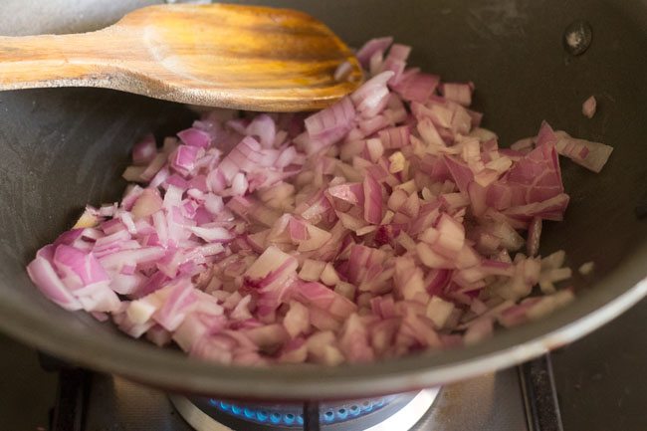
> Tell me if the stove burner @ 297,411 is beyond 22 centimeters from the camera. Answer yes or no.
Yes.
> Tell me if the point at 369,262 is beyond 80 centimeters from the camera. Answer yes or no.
No.
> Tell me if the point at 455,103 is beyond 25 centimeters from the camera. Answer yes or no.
Yes.
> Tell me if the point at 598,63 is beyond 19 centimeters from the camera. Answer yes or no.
Yes.
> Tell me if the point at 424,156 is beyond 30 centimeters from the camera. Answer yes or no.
Yes.
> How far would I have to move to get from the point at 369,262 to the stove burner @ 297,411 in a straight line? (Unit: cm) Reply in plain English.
Straight-line distance, the point at 369,262 to the stove burner @ 297,411: 6.5 centimeters.
